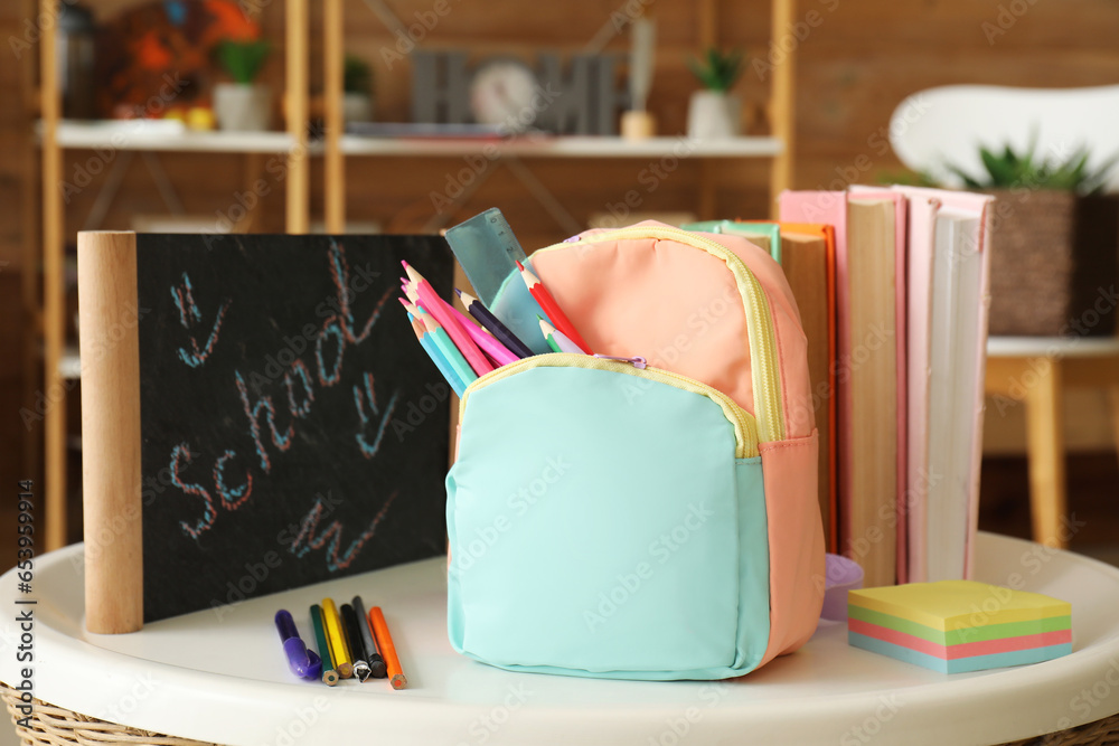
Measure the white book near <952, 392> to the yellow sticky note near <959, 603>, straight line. The distance of the white book near <952, 392> from the yellow sticky note near <959, 603> is about 14.9 centimetres.
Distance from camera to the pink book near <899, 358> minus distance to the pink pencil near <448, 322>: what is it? The depth gap between the pink pencil near <448, 322> and the farther pink book near <899, 358> is 12.0 centimetres.
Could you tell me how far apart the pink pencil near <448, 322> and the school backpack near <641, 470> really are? The estimated distance from the school backpack near <641, 470> to the pink pencil near <448, 322> is 11.4 centimetres.
